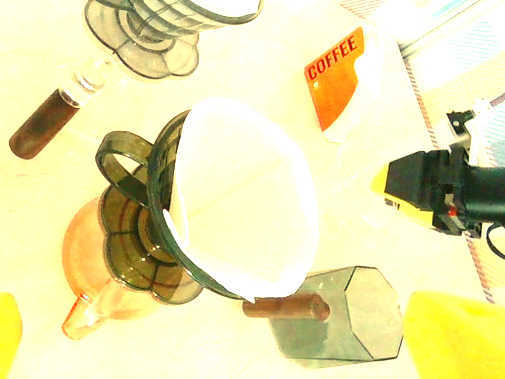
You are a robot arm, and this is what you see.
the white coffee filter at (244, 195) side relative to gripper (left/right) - right
